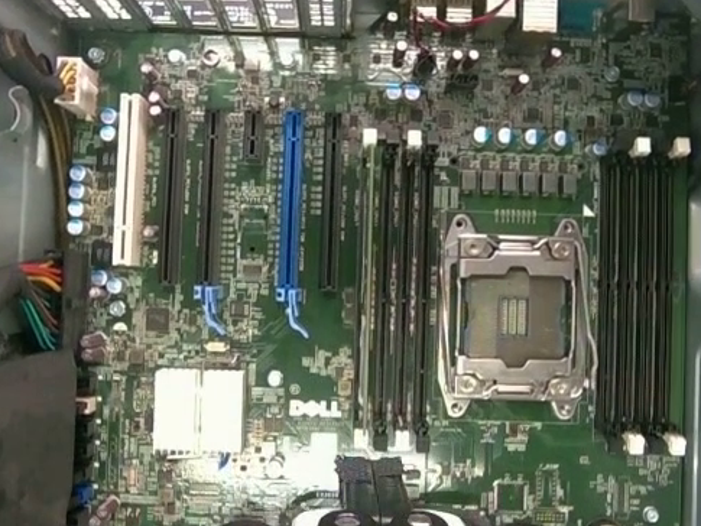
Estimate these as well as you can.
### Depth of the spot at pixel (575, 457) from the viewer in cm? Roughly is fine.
29 cm

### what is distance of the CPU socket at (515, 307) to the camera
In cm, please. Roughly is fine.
29 cm

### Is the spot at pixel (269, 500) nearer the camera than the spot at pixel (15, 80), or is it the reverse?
the spot at pixel (15, 80)

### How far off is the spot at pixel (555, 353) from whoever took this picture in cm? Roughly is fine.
29 cm

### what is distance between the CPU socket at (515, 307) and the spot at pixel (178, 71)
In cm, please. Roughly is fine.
21 cm

